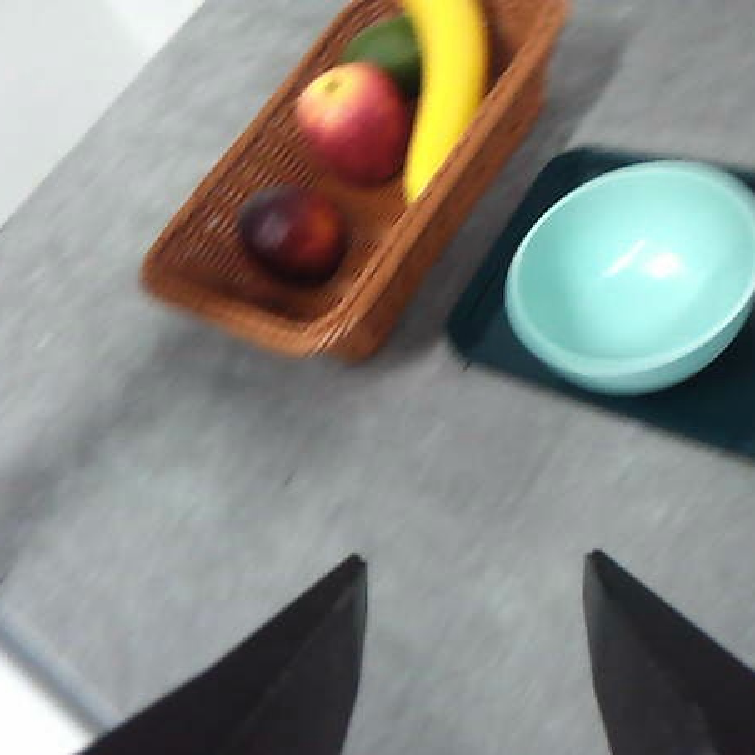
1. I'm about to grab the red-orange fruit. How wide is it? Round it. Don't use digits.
Seven centimetres
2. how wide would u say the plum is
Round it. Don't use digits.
Seven centimetres
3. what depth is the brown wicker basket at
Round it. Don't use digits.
Forty-one centimetres
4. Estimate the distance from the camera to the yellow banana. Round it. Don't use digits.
Forty-eight centimetres
